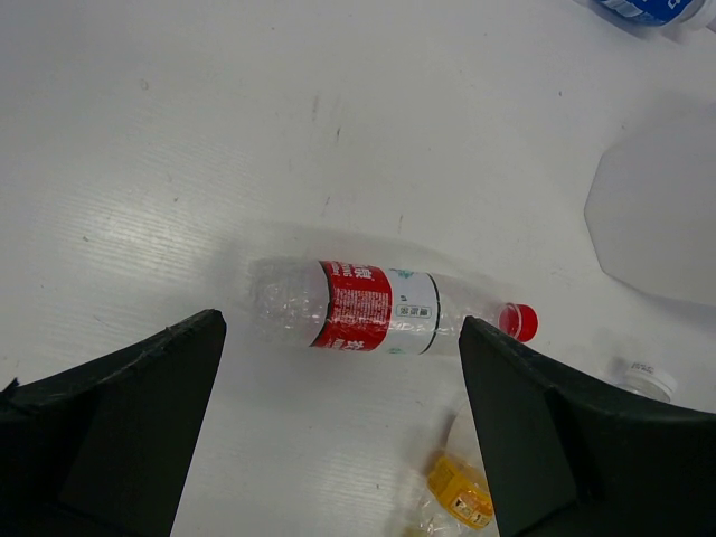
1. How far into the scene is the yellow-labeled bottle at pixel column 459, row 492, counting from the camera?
33.2 cm.
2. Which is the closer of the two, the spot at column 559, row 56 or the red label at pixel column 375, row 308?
The red label at pixel column 375, row 308 is the nearer one.
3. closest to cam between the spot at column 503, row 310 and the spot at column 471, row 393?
I'd say the spot at column 471, row 393.
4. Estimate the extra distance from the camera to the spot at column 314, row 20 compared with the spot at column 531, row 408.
The spot at column 314, row 20 is farther by 25.4 cm.
